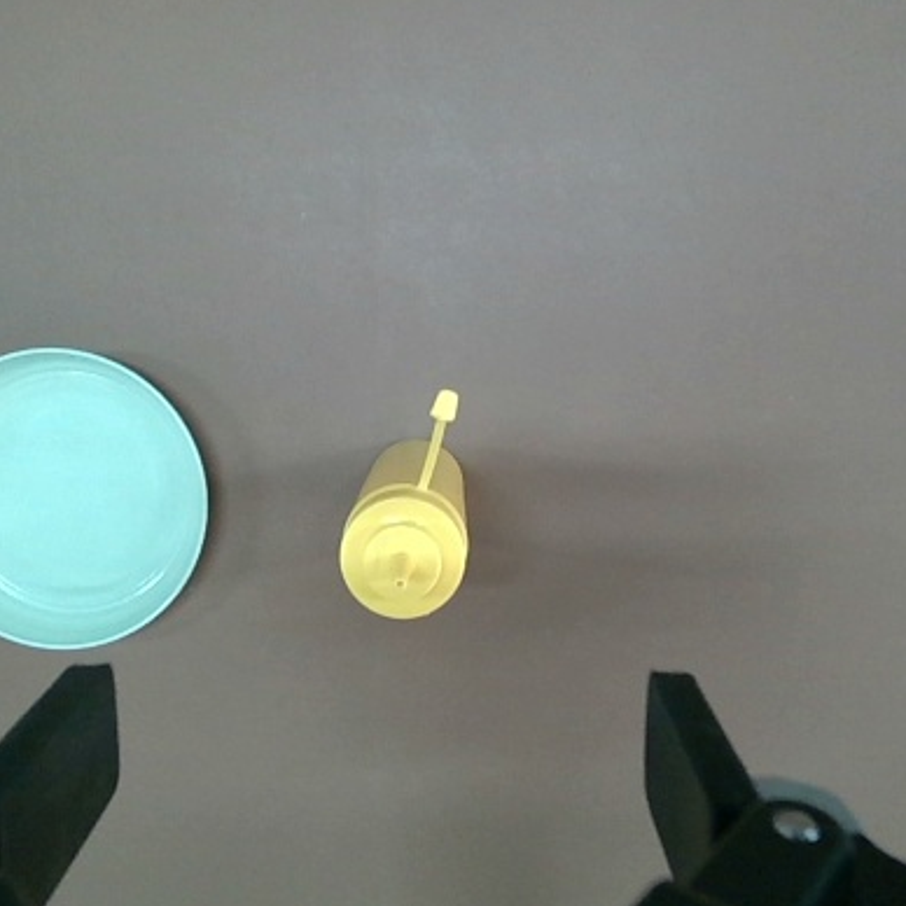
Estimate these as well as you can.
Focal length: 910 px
Query: Moving forward 500 millimeters along where it's aimed, does the hand stay short of the yellow bottle?
Result: no
